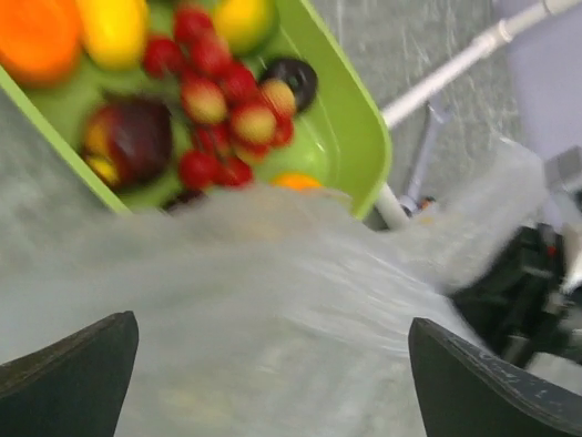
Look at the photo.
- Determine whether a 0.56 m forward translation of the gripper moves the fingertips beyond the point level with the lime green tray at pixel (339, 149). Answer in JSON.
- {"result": true}
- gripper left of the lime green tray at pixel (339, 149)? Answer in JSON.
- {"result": true}
